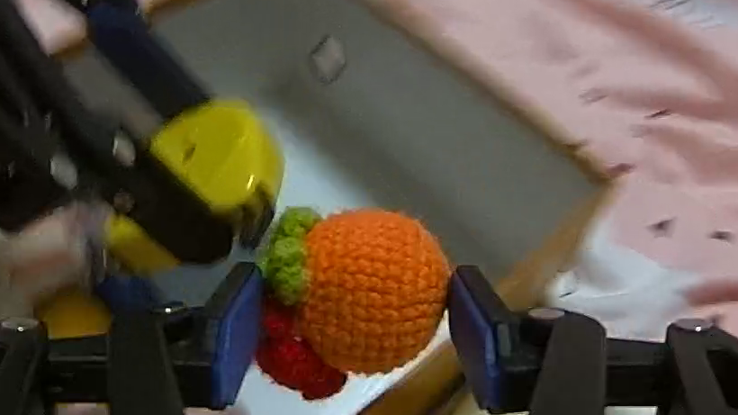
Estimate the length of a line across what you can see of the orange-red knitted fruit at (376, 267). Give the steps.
Physical size ≈ 3.4 cm
Edge pixels: (367, 373), (381, 210)
Apparent size = √((381 − 367)² + (373 − 210)²) = 164 px
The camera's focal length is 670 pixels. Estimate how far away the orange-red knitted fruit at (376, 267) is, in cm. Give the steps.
Distance = focal length × physical size / apparent size = 670 × 3.4 / 164 = 13.9 cm
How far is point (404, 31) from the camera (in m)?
0.325
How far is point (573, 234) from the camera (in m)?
0.250
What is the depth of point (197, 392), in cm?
9.1
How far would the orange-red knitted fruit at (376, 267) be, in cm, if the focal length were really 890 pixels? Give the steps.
Distance = focal length × physical size / apparent size = 890 × 3.4 / 164 = 18.5 cm
